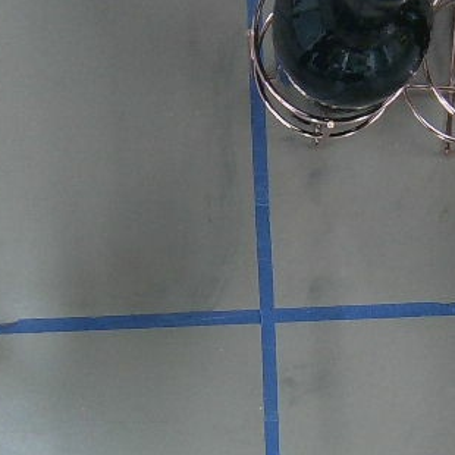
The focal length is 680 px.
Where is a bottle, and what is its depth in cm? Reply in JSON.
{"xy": [352, 22], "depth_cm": 26.6}
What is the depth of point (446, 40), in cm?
44.9
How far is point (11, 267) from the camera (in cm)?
47.1
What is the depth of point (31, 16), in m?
0.452
